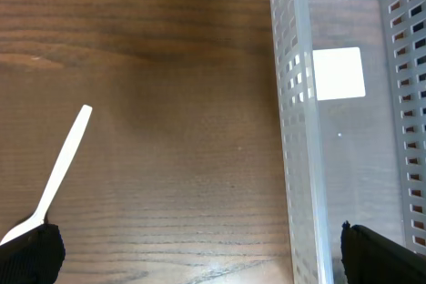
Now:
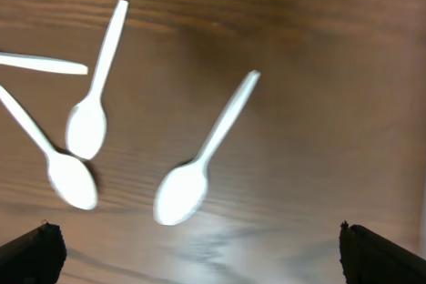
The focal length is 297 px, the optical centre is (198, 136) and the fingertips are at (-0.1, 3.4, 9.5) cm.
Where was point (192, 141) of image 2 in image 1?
[29, 193]
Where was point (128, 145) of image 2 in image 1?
out of view
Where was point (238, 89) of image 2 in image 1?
[72, 128]
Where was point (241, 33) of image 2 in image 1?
[68, 65]
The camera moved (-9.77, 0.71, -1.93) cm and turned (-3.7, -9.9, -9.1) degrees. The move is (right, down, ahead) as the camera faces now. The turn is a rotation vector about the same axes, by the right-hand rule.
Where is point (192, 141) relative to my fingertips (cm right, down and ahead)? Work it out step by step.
Same point in image 1: (29, 193)
Lens distortion: small
With the camera's turn undone = (29, 193) rotated by (3.7, 9.9, 9.1) degrees = (88, 149)
Parallax in x = 88 - 192 = -104 px
Pixels from centre = 88 - 198 = -110 px
Depth = (focal length * move right - pixels from centre * move ahead) / parallax = (297 * (-9.77) - (-110) * (-1.93)) / (-104) = (-2901.69 - 212.3) / (-104) = -3113.99 / (-104) = 29.9 cm
Right of the camera = (x - centre x) * depth / focal length = (192 - 198) * 29.9 / 297 = -0.6 cm
Down from the camera = (y - centre y) * depth / focal length = (141 - 136) * 29.9 / 297 = 0.5 cm
From the fingertips = (right, down, depth) - fingertips = (-0.6, 0.5, 29.9) - (-0.1, 3.4, 9.5) = (-0.5, -2.9, 20.4) cm
Between the fingers? no
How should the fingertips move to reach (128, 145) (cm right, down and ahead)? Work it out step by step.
Same point in image 1: out of view, so can't triangulate
Estimated depth ~ 30.2 cm
Right of the camera = (x - centre x) * depth / focal length = (128 - 198) * 30.2 / 297 = -7.1 cm
Down from the camera = (y - centre y) * depth / focal length = (145 - 136) * 30.2 / 297 = 0.9 cm
From the fingertips = (right, down, depth) - fingertips = (-7.1, 0.9, 30.2) - (-0.1, 3.4, 9.5) = (-7.0, -2.5, 20.7) cm
Between the fingers? no
